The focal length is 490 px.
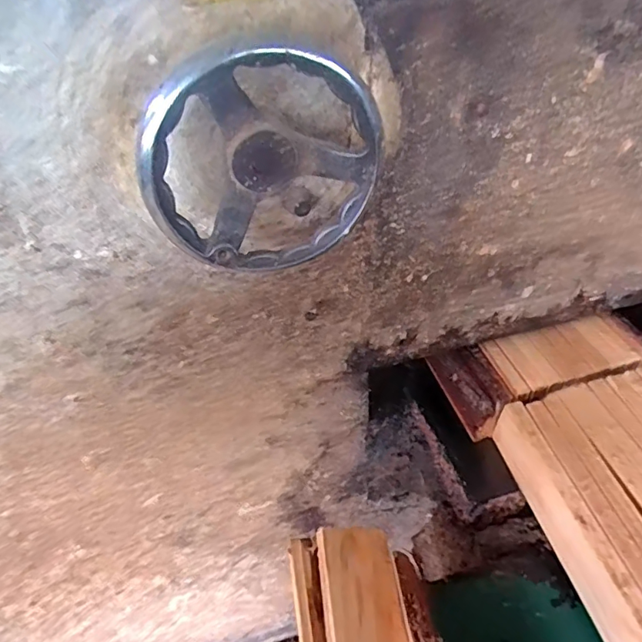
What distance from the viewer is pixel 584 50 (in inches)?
15.41

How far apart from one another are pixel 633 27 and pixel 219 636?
117.5 cm

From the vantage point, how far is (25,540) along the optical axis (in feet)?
2.01

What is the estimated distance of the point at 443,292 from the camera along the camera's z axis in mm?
532

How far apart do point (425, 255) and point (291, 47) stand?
10.07 inches

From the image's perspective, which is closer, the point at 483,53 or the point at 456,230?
the point at 483,53

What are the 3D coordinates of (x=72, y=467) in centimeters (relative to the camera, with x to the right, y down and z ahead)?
(-27.8, 16.4, 55.2)

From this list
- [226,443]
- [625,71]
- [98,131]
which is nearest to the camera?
[98,131]

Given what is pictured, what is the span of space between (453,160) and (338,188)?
0.10 meters

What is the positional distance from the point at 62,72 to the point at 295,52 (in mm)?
152

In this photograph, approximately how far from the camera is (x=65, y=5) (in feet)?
0.95

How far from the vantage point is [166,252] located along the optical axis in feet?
1.35

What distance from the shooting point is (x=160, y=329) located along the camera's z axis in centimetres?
46.7

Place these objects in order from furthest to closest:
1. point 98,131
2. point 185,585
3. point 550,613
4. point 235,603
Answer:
point 235,603 → point 185,585 → point 550,613 → point 98,131

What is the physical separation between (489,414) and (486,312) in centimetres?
12.1

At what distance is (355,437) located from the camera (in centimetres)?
67.0

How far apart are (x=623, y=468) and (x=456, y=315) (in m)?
0.23

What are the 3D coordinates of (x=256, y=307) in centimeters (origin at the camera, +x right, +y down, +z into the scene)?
(-6.3, -1.3, 48.1)

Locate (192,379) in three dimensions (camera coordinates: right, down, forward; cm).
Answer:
(-13.5, 6.2, 51.8)

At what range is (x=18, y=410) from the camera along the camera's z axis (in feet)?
1.57

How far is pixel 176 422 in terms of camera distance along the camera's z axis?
1.811 ft

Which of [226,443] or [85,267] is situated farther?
[226,443]

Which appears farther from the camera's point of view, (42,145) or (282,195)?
(282,195)
